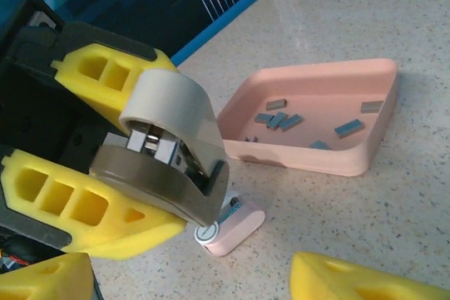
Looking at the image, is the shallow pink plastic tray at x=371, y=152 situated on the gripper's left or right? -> right
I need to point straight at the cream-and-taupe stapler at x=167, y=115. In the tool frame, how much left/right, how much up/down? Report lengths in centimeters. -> left: 0.6 cm, then up: 4.3 cm
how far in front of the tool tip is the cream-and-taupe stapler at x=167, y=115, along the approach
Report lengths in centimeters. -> about 1.0 cm
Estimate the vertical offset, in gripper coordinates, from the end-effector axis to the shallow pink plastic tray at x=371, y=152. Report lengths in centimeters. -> down: 5.9 cm
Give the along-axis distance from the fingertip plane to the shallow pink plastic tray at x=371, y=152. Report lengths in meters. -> about 0.189 m
